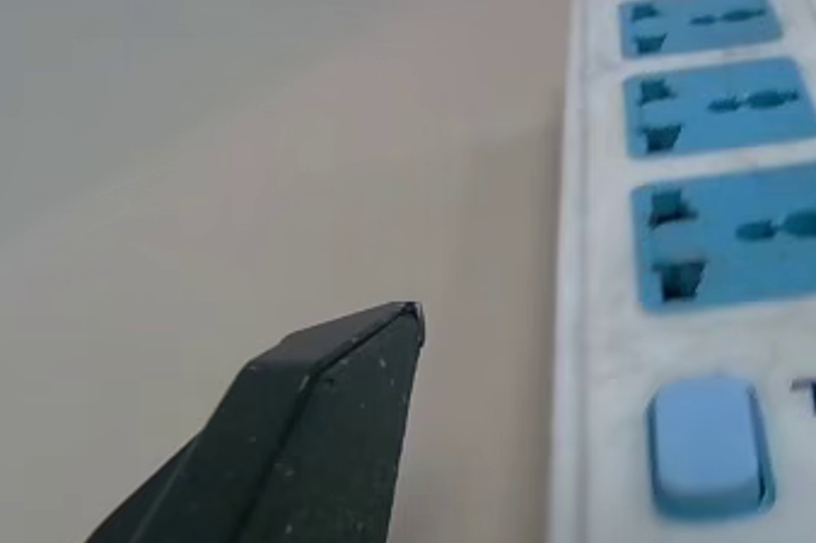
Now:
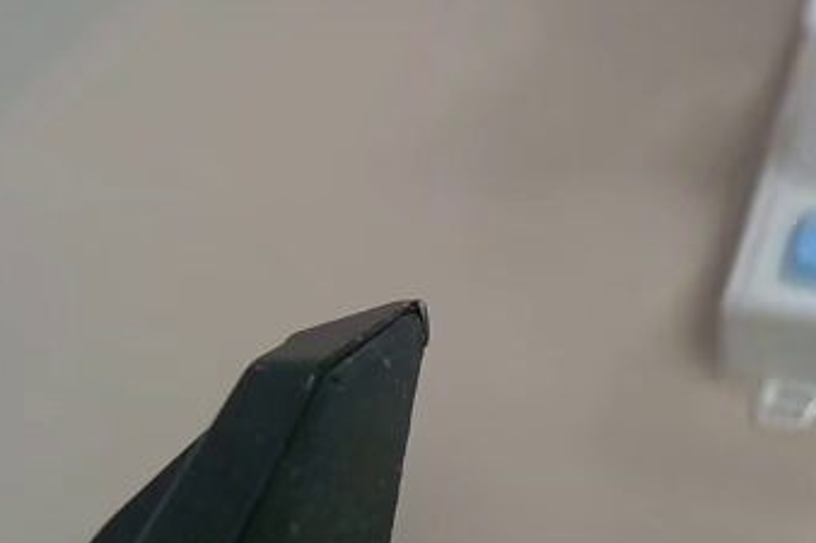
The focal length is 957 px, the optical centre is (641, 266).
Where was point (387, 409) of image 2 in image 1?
on the gripper
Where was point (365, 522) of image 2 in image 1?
on the gripper
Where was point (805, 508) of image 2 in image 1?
out of view
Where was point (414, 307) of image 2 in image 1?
on the gripper
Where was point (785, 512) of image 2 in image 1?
out of view
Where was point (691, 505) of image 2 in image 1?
out of view
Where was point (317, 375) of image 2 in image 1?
on the gripper
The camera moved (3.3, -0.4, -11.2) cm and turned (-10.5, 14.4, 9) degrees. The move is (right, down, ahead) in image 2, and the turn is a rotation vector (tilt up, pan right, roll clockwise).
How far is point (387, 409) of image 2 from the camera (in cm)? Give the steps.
Match in image 1: it moves with the camera, so can't triangulate
Depth ≈ 9.0 cm
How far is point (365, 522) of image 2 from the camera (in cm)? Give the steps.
Match in image 1: it moves with the camera, so can't triangulate
Depth ≈ 8.3 cm
